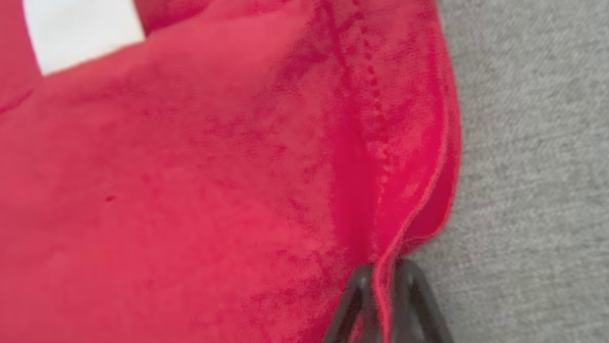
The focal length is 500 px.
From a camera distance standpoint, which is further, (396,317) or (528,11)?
(528,11)

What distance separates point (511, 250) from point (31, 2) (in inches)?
4.30

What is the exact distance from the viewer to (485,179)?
0.097 metres

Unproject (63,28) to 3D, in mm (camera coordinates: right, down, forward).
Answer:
(-48, -29, 112)

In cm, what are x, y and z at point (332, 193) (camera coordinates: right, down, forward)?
(0.5, 0.4, 10.0)

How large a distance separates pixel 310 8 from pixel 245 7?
15mm

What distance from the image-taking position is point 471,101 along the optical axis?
0.340ft

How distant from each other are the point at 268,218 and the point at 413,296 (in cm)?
3.4

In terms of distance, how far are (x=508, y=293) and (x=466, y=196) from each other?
21 millimetres

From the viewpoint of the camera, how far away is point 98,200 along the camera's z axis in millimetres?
115

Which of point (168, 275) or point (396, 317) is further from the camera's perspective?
point (168, 275)

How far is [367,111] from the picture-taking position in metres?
0.103

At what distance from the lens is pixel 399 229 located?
9.4 centimetres

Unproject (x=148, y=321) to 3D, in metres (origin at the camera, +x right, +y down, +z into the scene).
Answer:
(-0.032, 0.031, 0.104)

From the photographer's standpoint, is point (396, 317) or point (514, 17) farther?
point (514, 17)

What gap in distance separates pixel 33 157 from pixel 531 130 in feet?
0.354

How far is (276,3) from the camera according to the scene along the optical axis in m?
0.108

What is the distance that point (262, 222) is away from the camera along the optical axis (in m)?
0.103

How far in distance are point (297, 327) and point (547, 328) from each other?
1.85 inches

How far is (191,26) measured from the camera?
10.8 cm

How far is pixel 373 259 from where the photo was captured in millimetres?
95
